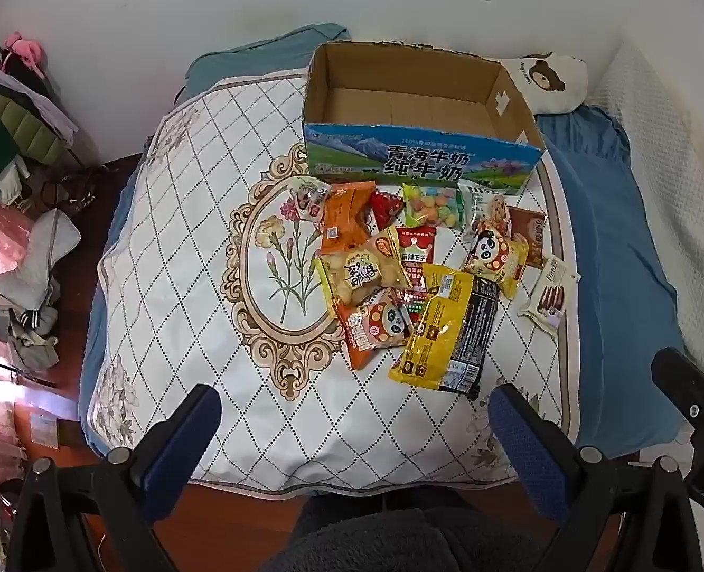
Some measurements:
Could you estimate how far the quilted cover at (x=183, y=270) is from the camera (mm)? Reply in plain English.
424 mm.
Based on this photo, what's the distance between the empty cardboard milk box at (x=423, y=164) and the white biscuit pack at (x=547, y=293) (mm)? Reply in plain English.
About 260 mm.
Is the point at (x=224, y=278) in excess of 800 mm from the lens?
No.
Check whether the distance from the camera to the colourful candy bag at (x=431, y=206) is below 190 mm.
No.
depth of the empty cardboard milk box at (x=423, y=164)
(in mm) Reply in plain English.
It's roughly 420 mm from the lens.
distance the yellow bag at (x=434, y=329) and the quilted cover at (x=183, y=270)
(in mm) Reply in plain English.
Around 358 mm.
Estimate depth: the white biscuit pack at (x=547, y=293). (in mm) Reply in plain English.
Roughly 415 mm from the viewpoint.
